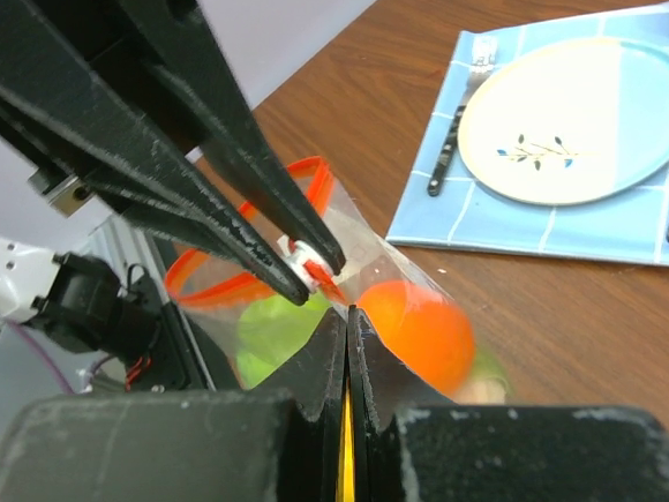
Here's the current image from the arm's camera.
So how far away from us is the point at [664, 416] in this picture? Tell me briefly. It's roughly 0.286 metres from the lens.
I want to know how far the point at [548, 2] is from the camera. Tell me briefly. The camera is 0.538 metres from the point at [548, 2].
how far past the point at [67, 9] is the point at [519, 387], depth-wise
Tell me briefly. Just about 0.218 metres.
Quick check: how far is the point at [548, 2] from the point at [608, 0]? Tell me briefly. Just about 0.067 metres.
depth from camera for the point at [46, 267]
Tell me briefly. 0.435 metres, roughly.
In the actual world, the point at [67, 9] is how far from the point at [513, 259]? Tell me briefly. Looks like 0.363 metres.
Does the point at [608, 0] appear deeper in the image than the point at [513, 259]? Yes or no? Yes
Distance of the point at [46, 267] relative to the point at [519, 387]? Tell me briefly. approx 0.434 metres
